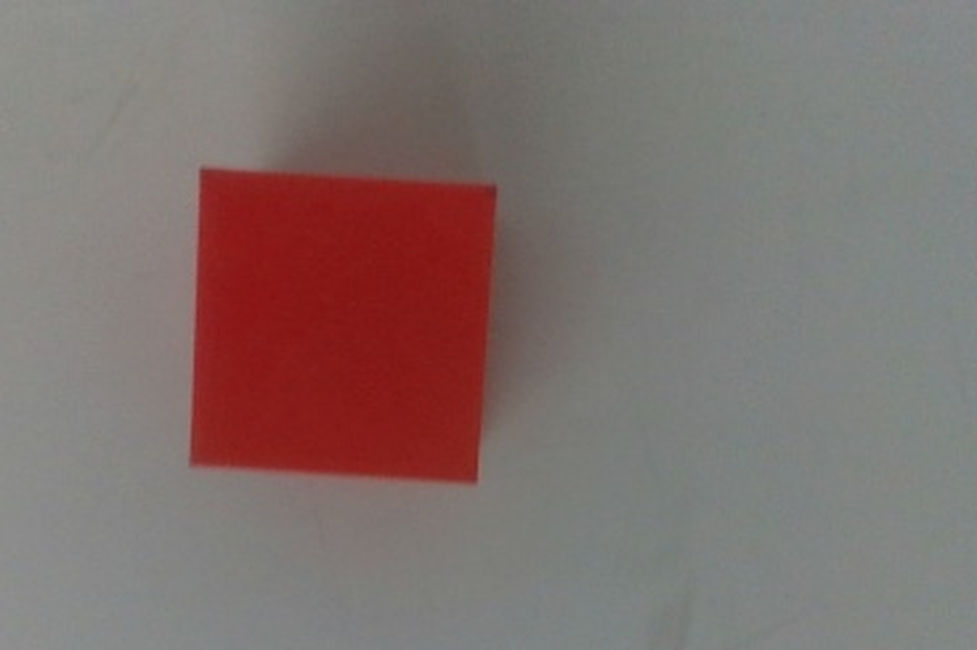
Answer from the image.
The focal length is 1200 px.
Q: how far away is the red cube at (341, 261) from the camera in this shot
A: about 19 cm
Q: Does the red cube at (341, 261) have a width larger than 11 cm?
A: no
